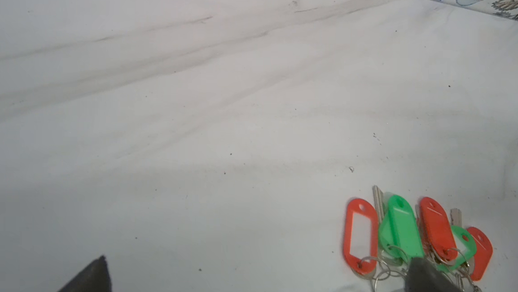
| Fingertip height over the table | 0.080 meters |
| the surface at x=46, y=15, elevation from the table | 0.000 meters |
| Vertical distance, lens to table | 0.179 meters |
